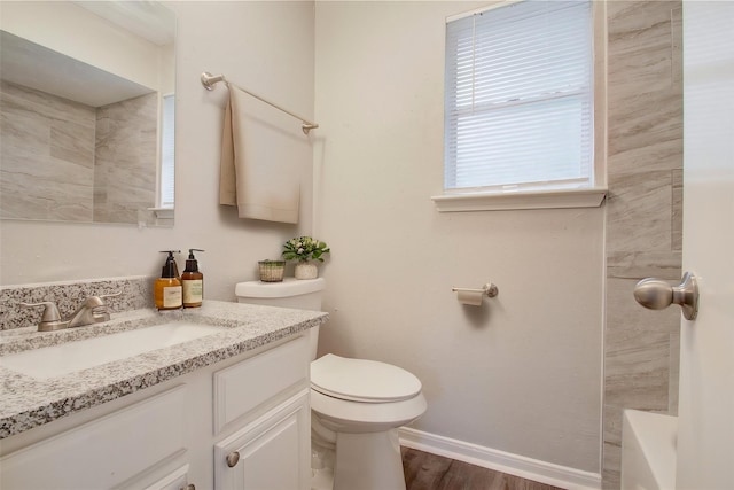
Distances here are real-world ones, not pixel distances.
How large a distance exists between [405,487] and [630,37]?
1.88m

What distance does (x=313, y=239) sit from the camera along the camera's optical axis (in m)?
1.82

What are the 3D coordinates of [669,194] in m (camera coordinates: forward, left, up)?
(1.17, -1.07, 0.18)

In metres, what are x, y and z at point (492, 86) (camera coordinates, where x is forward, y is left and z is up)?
(1.49, -0.57, 0.71)

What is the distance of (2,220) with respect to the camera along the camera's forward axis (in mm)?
763

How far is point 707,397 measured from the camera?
1.25 ft

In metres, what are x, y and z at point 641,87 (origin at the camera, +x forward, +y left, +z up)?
(1.21, -1.00, 0.57)

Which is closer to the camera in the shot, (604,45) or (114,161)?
(114,161)

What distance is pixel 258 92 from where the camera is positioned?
149 centimetres

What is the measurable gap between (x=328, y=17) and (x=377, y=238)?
126 centimetres

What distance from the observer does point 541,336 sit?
1.36 m

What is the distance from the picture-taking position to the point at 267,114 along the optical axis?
1498mm

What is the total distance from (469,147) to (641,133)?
2.04 feet

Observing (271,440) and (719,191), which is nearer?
(719,191)

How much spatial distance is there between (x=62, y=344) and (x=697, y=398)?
3.69 feet

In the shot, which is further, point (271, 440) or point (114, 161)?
point (114, 161)

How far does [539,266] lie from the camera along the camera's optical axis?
1.37 metres

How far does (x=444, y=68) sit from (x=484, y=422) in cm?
161

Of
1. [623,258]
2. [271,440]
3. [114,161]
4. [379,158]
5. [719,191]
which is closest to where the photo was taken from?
[719,191]

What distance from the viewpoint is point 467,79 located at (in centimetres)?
154

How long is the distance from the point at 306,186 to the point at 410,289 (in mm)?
780

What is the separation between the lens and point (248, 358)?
0.72 meters

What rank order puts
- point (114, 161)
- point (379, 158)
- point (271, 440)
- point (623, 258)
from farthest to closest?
point (379, 158), point (623, 258), point (114, 161), point (271, 440)
